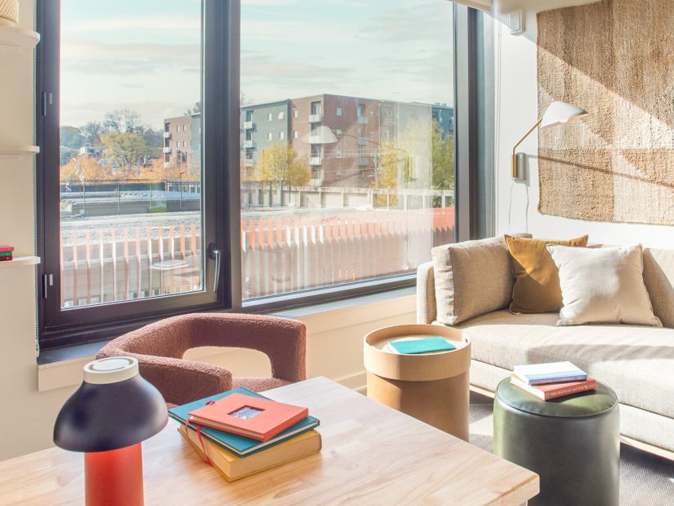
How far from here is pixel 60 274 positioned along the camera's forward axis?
2.59 meters

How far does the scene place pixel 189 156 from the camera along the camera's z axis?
2.89 m

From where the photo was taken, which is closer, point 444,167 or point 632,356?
point 632,356

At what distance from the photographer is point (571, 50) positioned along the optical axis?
3444 millimetres

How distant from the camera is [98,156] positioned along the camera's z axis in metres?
2.64

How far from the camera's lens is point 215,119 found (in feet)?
9.65

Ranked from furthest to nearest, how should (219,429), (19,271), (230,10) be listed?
(230,10)
(19,271)
(219,429)

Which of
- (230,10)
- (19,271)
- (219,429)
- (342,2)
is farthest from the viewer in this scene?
(342,2)

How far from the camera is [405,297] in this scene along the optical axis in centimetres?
355

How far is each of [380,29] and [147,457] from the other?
2911mm

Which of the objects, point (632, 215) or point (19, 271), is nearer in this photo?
point (19, 271)

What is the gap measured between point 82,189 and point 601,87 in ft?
8.82

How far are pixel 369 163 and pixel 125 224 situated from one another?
1.46m

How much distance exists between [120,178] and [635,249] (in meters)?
2.40

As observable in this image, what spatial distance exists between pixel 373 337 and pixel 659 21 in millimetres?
2237

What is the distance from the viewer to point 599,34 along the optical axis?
3.29 meters

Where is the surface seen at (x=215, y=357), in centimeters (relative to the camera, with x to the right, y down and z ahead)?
(-53, 46, 278)

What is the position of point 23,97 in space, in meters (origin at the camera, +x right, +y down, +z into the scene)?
(-1.11, -0.56, 2.32)

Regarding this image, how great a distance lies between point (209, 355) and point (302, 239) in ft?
2.79

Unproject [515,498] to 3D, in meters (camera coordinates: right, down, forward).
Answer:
(0.35, 0.48, 1.18)

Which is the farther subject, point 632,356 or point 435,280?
point 435,280

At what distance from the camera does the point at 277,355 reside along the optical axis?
7.63 ft

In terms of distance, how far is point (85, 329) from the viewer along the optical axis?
2664 mm
